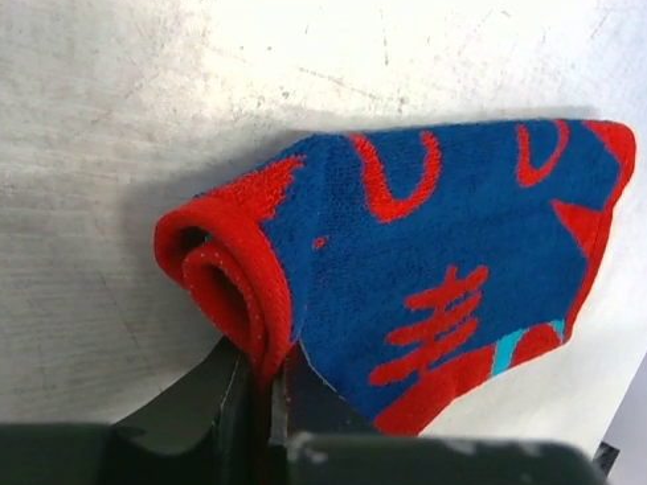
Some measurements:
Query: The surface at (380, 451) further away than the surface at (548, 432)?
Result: no
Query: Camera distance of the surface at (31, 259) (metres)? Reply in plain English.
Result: Maybe 0.110 metres.
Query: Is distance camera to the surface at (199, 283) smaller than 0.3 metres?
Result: yes
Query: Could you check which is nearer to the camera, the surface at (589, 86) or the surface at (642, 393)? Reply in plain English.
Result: The surface at (589, 86) is the nearer one.
